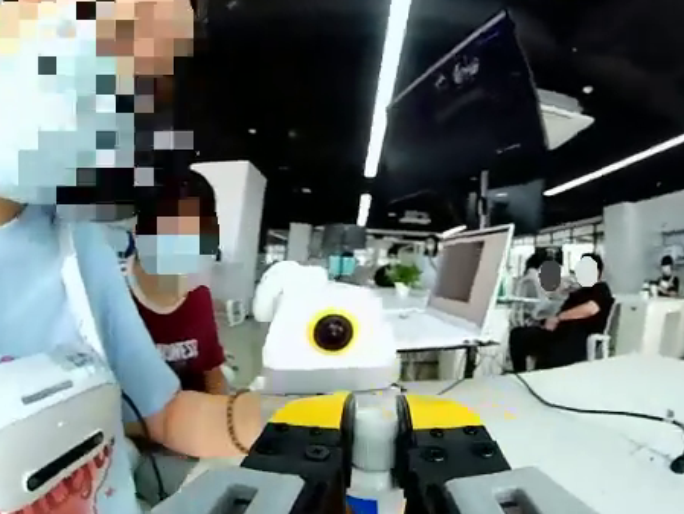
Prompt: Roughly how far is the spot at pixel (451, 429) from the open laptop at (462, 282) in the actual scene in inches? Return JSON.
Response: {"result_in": 28.7}

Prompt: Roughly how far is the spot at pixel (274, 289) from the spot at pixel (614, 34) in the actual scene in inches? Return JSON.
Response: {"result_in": 121.1}

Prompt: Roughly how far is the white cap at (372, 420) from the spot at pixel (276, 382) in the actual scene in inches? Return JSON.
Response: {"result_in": 3.5}

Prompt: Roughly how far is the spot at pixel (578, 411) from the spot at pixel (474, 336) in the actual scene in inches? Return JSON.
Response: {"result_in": 10.6}

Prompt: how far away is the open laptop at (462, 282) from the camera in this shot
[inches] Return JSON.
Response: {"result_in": 29.9}

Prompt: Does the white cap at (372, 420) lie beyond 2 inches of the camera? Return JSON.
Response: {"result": true}

